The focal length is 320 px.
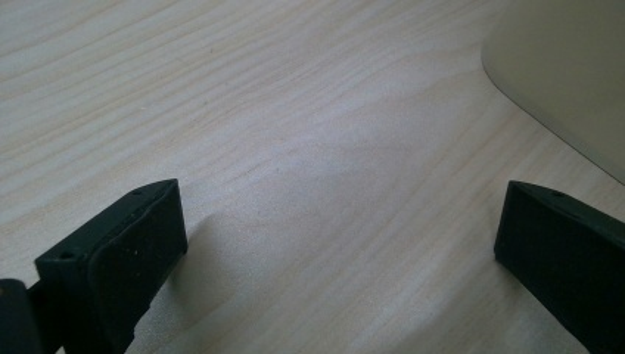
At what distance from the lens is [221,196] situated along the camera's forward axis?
11.3 centimetres

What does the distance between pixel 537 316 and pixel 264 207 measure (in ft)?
0.310

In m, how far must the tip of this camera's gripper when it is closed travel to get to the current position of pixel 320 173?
0.012

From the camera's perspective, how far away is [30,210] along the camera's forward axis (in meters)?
0.110

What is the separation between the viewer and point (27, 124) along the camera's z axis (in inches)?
4.85

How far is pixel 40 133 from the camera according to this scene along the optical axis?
122 mm

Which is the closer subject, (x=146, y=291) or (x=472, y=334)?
(x=146, y=291)

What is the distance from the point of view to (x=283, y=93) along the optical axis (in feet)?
0.430

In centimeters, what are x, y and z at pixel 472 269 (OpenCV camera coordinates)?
(5.3, 3.0, 10.5)

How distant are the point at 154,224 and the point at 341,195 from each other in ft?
0.203

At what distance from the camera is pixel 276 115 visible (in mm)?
127

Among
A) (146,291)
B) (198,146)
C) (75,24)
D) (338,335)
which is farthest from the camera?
(75,24)

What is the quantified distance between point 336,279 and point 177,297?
0.165ft

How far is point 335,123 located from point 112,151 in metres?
0.085

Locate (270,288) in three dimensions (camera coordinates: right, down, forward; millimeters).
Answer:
(-13, 35, 101)

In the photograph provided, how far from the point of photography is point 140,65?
5.34 inches

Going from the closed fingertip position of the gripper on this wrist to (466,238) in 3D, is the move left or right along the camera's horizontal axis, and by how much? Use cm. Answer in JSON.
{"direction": "right", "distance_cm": 4.3}

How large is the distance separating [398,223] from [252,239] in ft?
0.165

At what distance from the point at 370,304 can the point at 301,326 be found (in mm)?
23

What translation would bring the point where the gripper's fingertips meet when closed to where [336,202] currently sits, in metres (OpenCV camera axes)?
(-0.001, 0.002, 0.000)

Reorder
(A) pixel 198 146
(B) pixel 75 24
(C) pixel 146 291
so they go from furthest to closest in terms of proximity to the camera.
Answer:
(B) pixel 75 24, (A) pixel 198 146, (C) pixel 146 291

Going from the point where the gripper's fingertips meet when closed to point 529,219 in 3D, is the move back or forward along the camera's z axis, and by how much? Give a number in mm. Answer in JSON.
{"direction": "back", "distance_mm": 36}

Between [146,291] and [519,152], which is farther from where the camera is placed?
[519,152]

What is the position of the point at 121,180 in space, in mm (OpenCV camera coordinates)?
(-69, 1, 115)

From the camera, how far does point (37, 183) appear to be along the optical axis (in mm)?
114

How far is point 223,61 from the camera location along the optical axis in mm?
137

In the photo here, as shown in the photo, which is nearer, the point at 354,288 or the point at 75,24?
the point at 354,288
